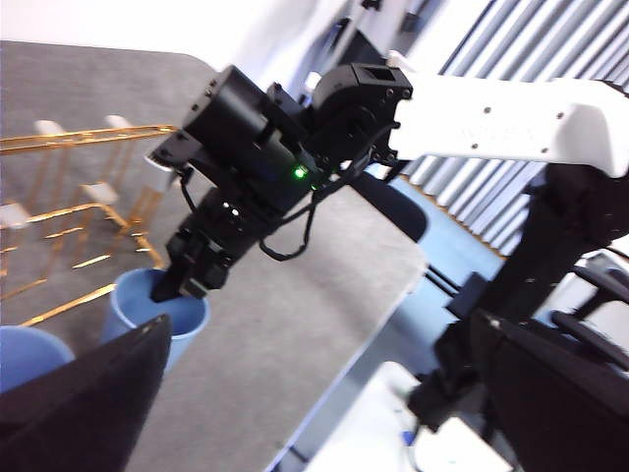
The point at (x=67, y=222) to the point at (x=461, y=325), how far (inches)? about 19.5 in
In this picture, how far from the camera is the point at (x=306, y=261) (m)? about 0.743 m
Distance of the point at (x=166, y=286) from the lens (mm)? about 396 mm
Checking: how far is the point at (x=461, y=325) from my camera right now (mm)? about 548 mm
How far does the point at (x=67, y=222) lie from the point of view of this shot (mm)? about 545 mm
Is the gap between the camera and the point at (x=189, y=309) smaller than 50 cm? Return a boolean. true
